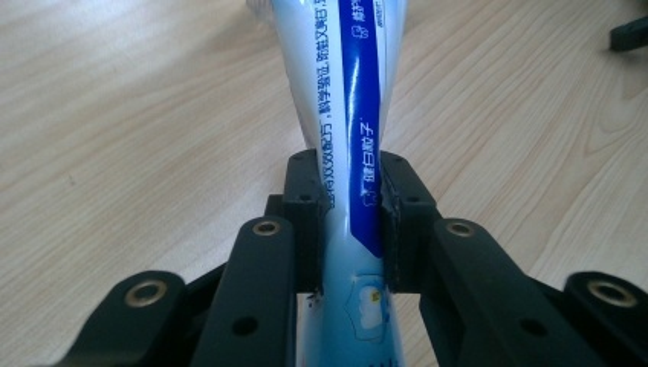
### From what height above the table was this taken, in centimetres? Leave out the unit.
18.6

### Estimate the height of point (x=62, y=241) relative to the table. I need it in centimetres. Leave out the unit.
0.0

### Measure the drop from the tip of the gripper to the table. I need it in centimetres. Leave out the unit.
8.4

